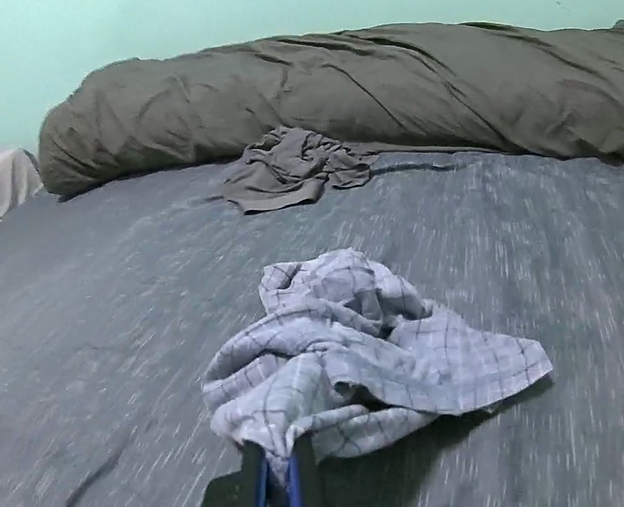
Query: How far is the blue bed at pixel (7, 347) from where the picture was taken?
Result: roughly 14.7 in
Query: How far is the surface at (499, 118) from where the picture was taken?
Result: roughly 20.7 in
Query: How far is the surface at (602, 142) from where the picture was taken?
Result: roughly 18.6 in
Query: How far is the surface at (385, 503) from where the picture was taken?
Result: roughly 7.2 in
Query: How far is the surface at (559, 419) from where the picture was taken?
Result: roughly 8.0 in
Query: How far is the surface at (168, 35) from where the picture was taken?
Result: roughly 35.2 in
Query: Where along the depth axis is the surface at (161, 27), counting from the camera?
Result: roughly 35.0 in
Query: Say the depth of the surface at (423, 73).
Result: roughly 22.5 in
